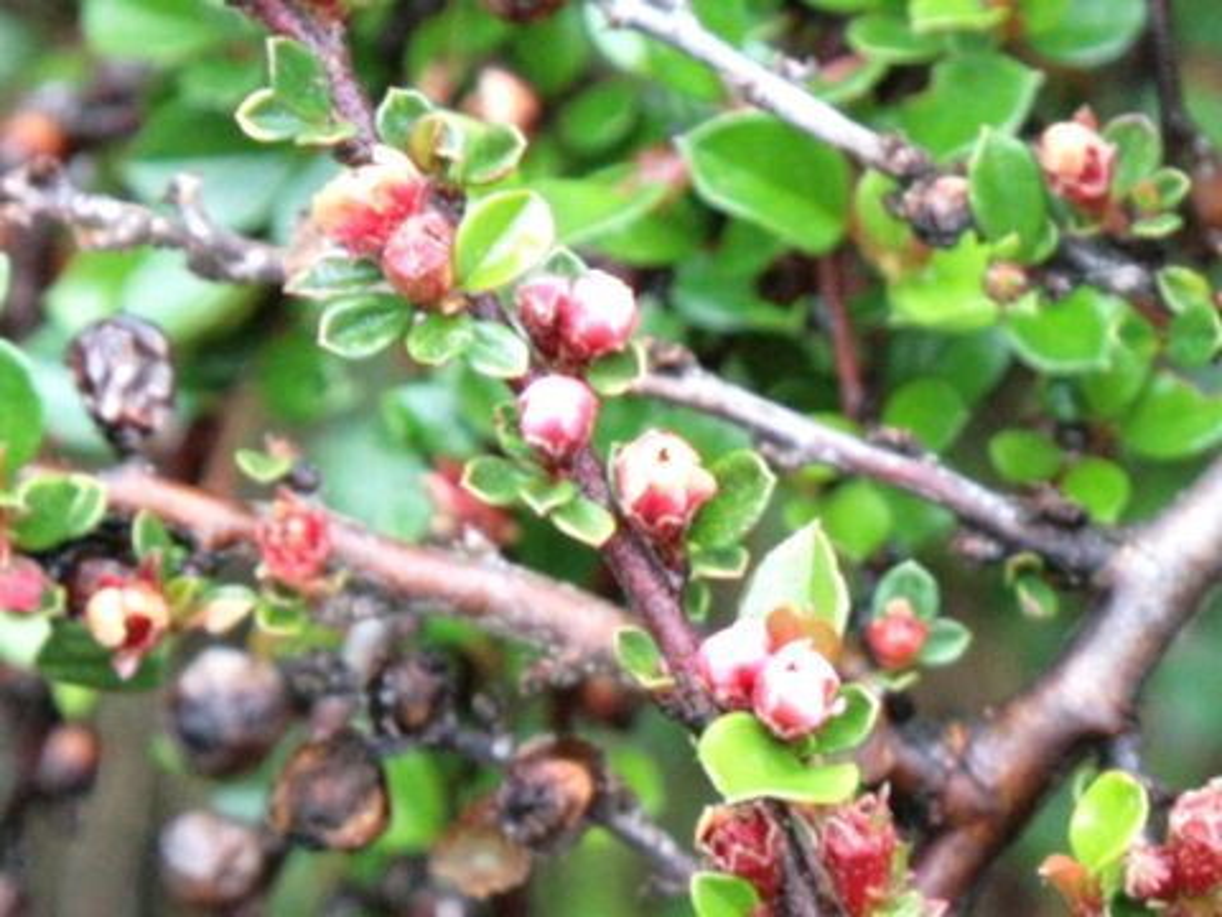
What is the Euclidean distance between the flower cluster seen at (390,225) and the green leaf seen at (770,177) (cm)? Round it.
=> 4 cm
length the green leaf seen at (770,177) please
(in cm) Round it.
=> 1 cm
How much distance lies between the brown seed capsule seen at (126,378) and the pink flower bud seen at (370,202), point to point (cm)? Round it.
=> 3 cm
